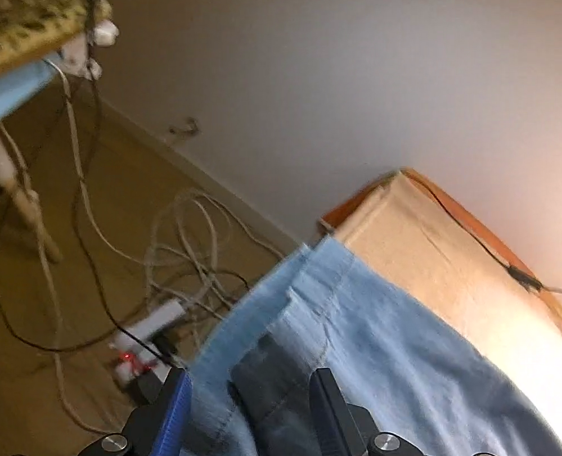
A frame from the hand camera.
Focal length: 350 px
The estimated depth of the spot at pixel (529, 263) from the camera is five hundred nineteen millimetres.
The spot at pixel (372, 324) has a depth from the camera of two hundred twenty-three millimetres.
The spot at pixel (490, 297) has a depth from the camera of three hundred forty-seven millimetres.
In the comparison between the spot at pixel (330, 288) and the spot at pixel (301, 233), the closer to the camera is the spot at pixel (330, 288).
